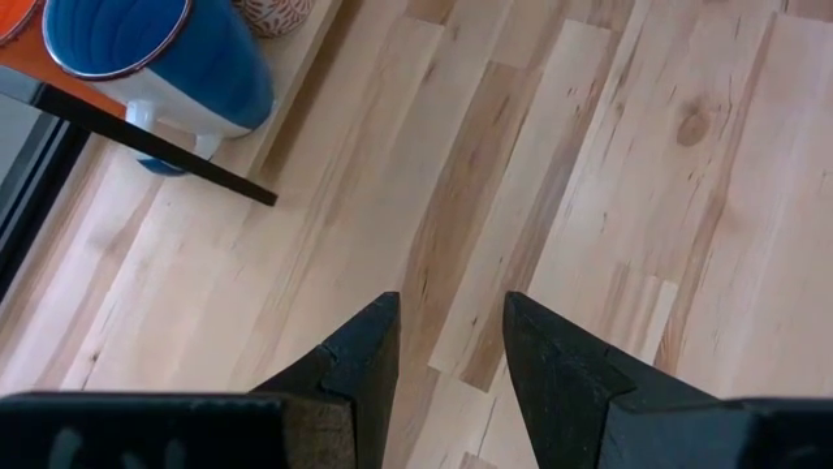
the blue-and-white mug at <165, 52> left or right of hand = Left.
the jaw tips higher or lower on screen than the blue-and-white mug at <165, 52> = Lower.
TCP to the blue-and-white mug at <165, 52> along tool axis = 12.0 centimeters.
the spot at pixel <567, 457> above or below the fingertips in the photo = Below.
